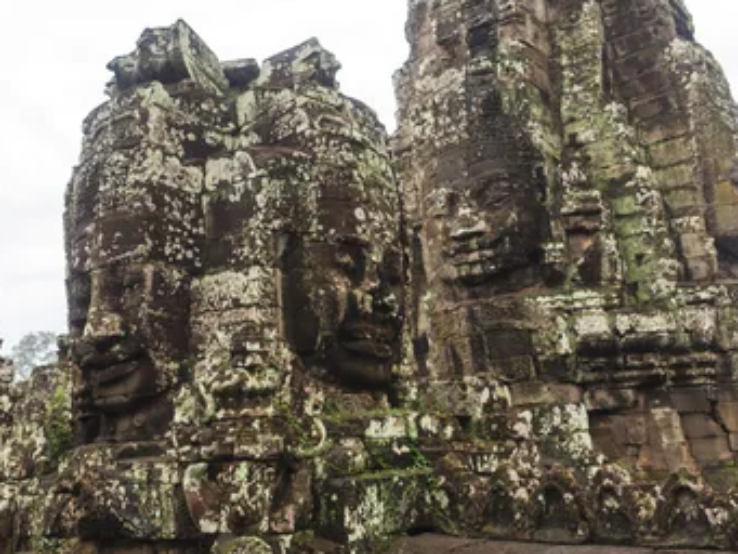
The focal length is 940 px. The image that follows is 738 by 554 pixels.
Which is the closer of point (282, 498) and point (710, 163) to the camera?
point (282, 498)

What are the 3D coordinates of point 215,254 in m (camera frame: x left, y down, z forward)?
(0.94, -0.14, 5.65)

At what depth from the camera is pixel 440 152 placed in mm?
12486

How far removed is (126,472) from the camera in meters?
4.85

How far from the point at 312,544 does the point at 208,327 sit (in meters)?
1.48

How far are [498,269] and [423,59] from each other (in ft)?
11.6

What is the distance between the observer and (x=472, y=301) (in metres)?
12.3

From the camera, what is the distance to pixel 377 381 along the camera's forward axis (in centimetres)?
570

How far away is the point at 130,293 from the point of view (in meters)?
5.38

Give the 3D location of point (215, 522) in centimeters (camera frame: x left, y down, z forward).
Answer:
(73, 116, 441)

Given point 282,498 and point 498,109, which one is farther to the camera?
point 498,109

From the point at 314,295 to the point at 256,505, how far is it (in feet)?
4.42

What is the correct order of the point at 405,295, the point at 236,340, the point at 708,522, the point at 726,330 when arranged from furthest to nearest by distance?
1. the point at 726,330
2. the point at 405,295
3. the point at 236,340
4. the point at 708,522

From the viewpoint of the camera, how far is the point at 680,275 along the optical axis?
477 inches

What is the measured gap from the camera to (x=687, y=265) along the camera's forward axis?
12.2 meters

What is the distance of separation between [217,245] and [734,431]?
7.93 metres

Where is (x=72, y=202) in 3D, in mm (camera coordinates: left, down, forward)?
(1933, -486, 5952)

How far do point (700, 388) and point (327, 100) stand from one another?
24.6 feet

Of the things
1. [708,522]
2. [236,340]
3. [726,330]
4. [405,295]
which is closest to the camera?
[708,522]

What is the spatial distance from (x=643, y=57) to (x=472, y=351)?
4740mm

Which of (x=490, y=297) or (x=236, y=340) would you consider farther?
(x=490, y=297)

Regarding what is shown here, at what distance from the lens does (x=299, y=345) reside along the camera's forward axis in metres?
5.34

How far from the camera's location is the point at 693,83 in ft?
41.5
